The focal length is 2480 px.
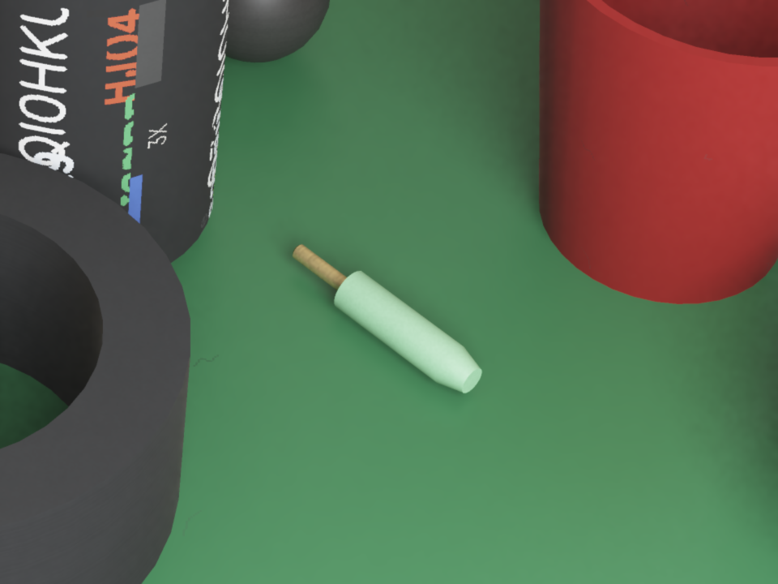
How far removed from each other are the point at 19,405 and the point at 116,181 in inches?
2.21

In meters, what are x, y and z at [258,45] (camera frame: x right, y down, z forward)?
(-0.034, -0.064, 0.646)

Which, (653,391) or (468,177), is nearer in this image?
(653,391)

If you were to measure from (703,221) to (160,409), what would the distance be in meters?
0.152

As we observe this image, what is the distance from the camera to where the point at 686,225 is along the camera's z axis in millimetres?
593

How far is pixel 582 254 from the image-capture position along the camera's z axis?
0.618 metres

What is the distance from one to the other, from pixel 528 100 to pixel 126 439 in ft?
0.672

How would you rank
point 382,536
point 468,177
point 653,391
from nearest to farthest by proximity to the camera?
point 382,536 → point 653,391 → point 468,177

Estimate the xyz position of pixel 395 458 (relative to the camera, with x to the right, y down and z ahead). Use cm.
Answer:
(0.2, 3.8, 57.2)

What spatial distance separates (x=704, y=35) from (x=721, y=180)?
0.074 m

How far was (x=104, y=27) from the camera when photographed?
53.5cm

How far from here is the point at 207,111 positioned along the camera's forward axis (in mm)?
578

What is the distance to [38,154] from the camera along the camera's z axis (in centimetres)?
56.1

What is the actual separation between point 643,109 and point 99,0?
12.7 cm

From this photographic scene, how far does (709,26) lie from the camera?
63.9cm

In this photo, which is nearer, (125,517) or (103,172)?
(125,517)

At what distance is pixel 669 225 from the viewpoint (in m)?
0.594

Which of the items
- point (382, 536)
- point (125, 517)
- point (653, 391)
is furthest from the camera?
point (653, 391)

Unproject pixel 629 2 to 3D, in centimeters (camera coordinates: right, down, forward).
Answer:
(6.1, -7.4, 63.2)

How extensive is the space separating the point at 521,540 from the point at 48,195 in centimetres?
13.1

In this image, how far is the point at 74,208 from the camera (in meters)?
0.549

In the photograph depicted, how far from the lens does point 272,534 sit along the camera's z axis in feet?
1.811
